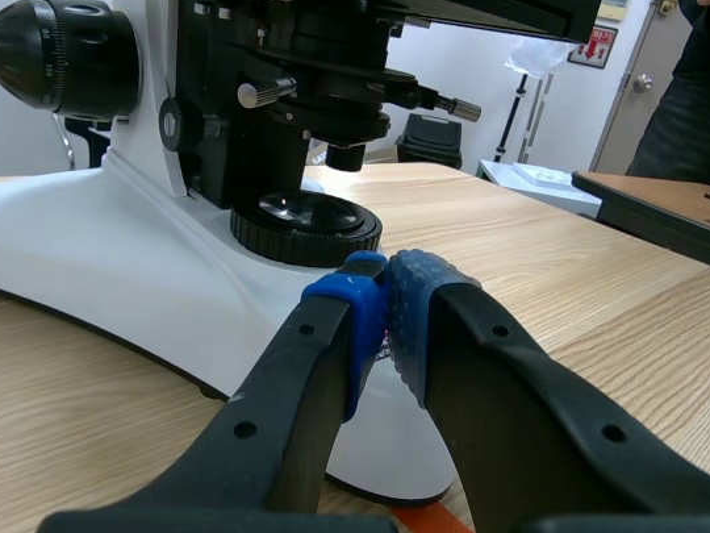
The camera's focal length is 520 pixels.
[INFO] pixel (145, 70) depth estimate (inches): 9.5
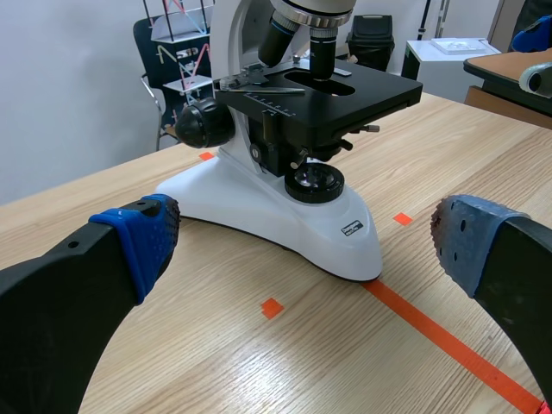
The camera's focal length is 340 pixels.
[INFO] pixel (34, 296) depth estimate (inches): 2.5
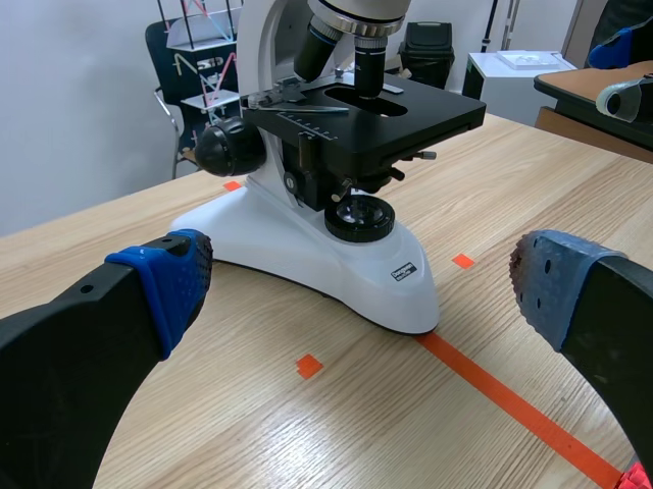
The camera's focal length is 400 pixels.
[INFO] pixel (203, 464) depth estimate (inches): 10.9
